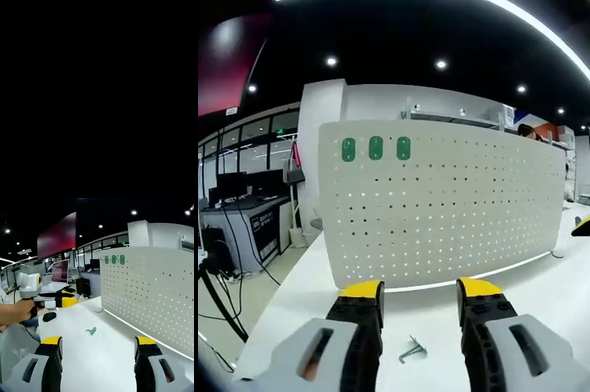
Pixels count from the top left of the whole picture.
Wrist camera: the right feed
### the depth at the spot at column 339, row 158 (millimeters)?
310 millimeters

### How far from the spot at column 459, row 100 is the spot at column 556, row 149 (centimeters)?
290.6 centimeters

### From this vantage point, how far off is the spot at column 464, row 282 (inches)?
3.7 inches

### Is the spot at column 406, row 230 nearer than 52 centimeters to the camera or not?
Yes

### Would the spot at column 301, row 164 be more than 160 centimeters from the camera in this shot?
Yes

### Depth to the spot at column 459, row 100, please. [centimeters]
266.4 centimeters

